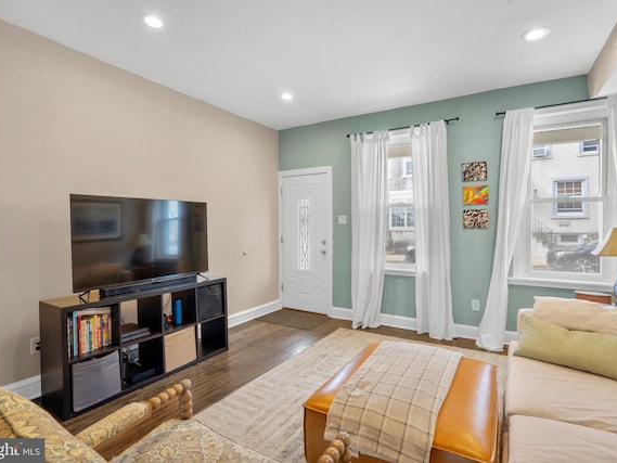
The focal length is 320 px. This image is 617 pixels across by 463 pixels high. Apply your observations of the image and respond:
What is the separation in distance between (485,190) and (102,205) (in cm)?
375

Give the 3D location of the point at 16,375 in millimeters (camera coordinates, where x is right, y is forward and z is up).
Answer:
(-2193, 2475, -1086)

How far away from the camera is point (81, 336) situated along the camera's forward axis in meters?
2.38

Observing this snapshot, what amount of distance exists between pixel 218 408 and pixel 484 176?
11.3 ft

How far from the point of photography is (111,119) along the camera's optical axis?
3028mm

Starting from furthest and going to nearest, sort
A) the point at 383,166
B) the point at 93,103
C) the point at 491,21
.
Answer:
the point at 383,166 → the point at 93,103 → the point at 491,21

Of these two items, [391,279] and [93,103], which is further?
[391,279]

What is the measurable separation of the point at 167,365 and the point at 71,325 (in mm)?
880

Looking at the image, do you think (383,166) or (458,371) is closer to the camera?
(458,371)

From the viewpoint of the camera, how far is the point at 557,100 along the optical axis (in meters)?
3.19

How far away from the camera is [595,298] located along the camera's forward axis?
272cm

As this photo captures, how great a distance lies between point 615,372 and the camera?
1.76 metres

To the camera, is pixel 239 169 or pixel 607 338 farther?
pixel 239 169

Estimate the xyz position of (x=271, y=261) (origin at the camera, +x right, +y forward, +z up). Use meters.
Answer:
(-0.56, 4.98, -0.47)

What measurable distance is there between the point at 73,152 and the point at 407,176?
3.56m

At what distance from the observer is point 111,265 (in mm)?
2625

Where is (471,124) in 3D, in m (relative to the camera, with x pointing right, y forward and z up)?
(1.86, 3.61, 1.23)

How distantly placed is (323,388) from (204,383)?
4.67ft

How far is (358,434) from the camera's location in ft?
4.90

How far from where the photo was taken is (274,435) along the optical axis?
205cm

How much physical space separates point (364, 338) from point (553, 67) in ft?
11.0

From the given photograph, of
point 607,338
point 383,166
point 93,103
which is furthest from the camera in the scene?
point 383,166

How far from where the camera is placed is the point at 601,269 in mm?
3117
